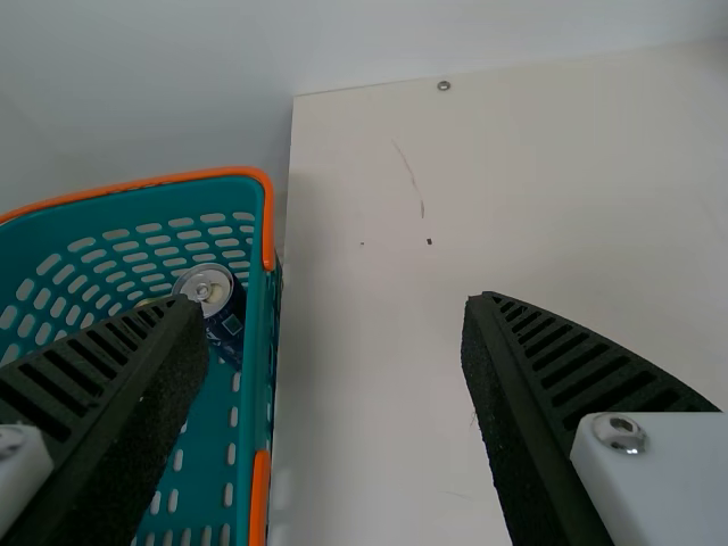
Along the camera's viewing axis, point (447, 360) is 33cm out.
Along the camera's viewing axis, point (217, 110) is 53cm out.
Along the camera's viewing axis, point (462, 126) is 45cm out.
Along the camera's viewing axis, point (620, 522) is 6cm out.
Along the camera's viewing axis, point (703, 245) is 35cm out.
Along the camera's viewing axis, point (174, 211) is 43cm out.
